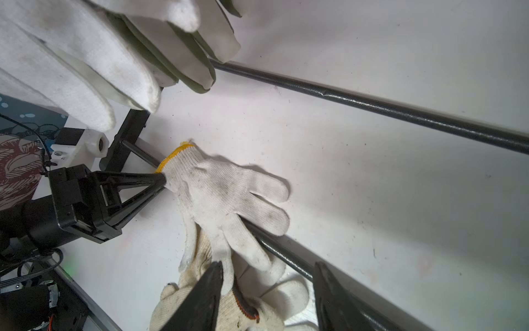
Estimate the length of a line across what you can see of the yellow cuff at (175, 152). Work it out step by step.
Actual size ≈ 6.2 cm
Endpoints: (156, 168), (189, 143)
Apparent size = sqrt((189 - 156)^2 + (168 - 143)^2) = 41 px
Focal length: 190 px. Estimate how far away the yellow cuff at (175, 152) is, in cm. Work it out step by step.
Depth = focal length * actual size / apparent size = 190 * 6.2 / 41 = 28.7 cm
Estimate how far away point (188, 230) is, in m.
0.263
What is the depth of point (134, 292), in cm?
28.8
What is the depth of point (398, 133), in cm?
20.5
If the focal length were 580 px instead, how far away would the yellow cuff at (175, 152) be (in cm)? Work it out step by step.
Depth = focal length * actual size / apparent size = 580 * 6.2 / 41 = 87.7 cm
